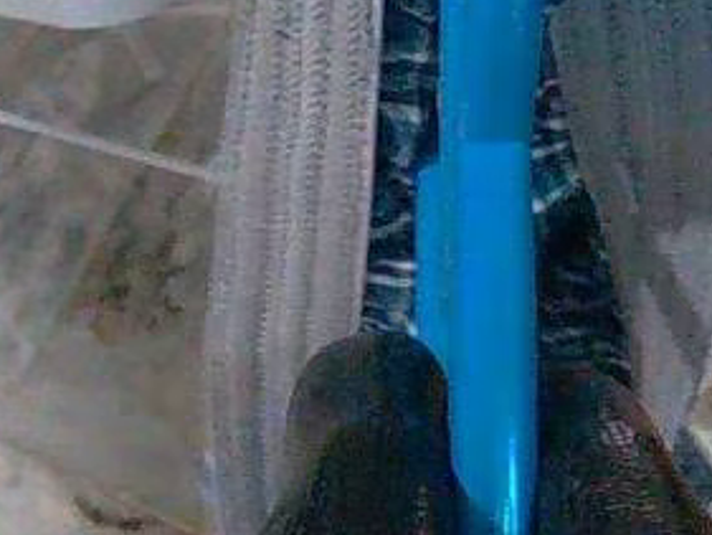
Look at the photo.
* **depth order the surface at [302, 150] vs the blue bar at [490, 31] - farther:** The surface at [302, 150]
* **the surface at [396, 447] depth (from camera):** 7 cm
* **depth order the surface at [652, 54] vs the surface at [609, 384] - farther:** The surface at [652, 54]
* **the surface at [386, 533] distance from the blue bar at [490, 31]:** 4 cm
